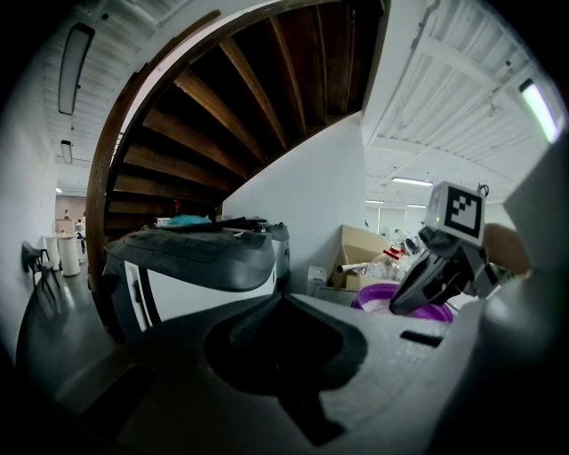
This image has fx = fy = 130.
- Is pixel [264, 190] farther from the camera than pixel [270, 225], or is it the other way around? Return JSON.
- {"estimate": "pixel [264, 190]"}
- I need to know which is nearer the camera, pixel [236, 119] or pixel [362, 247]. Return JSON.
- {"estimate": "pixel [236, 119]"}
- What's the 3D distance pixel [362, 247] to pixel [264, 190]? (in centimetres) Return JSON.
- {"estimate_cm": 119}
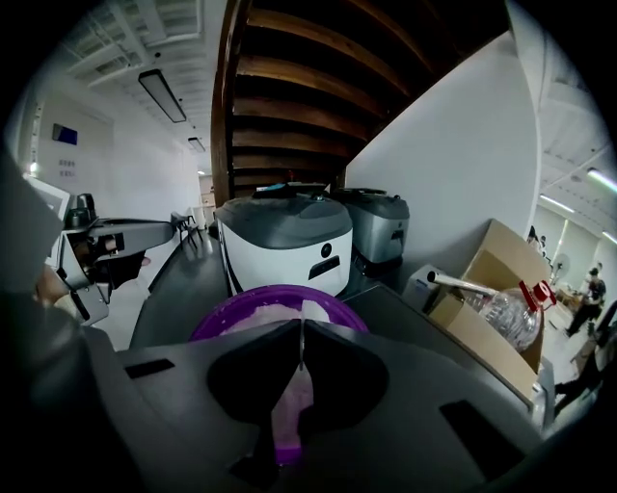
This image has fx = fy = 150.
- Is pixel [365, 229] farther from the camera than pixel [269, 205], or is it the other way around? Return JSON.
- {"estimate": "pixel [365, 229]"}
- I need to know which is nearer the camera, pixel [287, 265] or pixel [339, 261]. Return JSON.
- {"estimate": "pixel [287, 265]"}
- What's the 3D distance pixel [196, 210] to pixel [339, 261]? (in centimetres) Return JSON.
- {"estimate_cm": 416}
